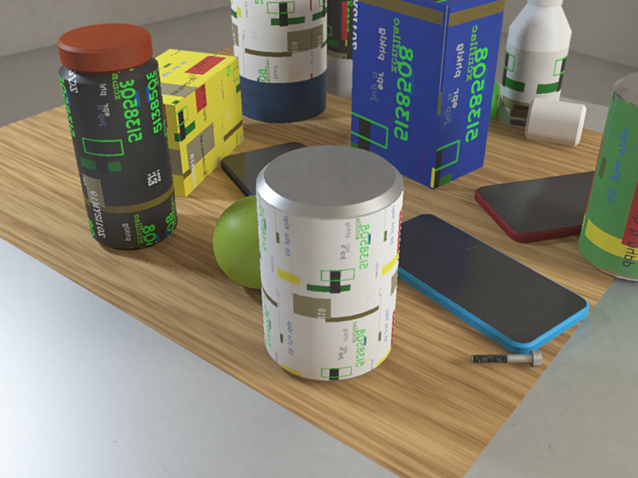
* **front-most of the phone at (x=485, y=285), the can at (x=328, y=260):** The can.
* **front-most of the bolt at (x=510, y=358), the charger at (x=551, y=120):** The bolt.
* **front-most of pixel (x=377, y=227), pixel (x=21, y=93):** Pixel (x=377, y=227).
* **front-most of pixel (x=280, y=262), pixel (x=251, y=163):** Pixel (x=280, y=262).
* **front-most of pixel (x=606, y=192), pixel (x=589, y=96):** Pixel (x=606, y=192).
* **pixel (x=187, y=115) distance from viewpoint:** 0.55 m.
